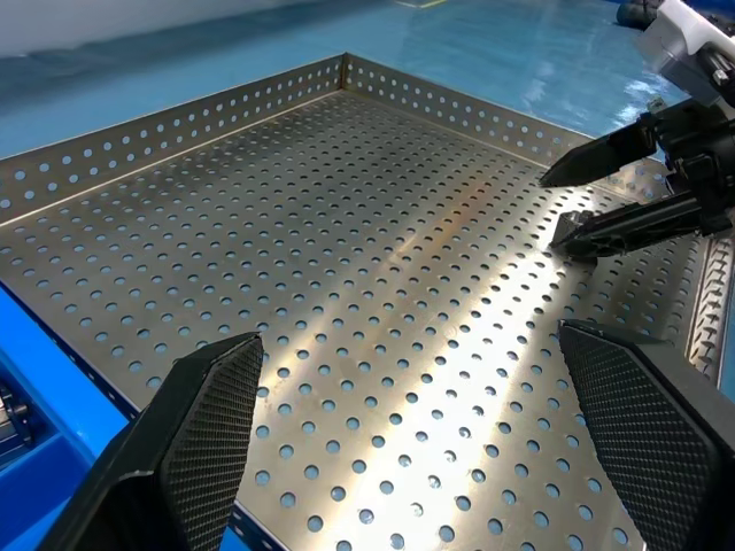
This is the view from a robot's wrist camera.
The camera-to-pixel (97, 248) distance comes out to 27.6 centimeters.
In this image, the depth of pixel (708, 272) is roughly 31.7 centimeters.
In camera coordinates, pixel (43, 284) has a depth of 25.4 centimeters.
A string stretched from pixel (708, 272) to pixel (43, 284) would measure 42.9 centimeters.
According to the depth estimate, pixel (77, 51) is 51.0 centimeters from the camera.
